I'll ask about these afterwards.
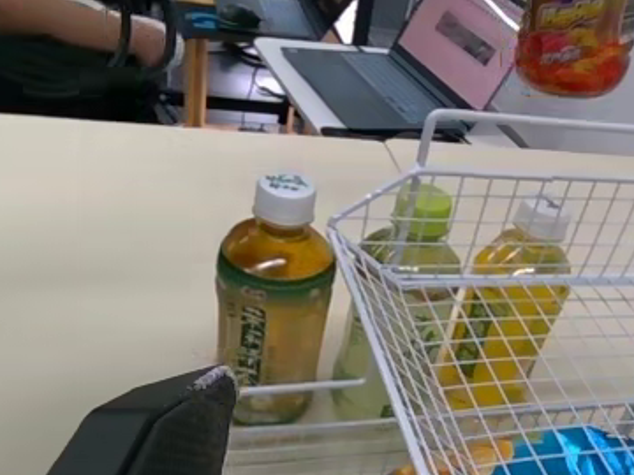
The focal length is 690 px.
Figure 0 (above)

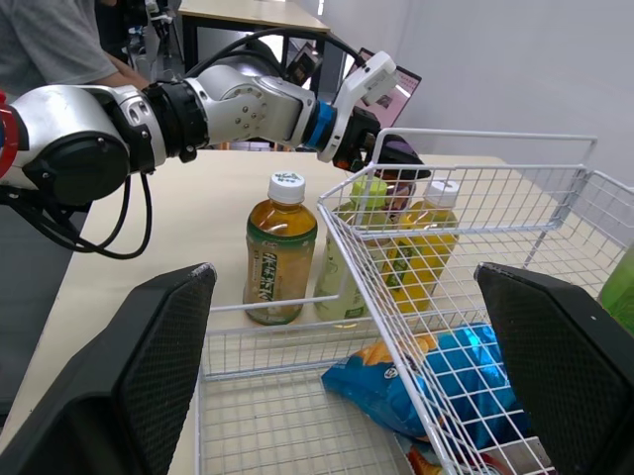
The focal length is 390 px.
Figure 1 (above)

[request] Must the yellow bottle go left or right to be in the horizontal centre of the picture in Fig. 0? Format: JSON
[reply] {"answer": "left"}
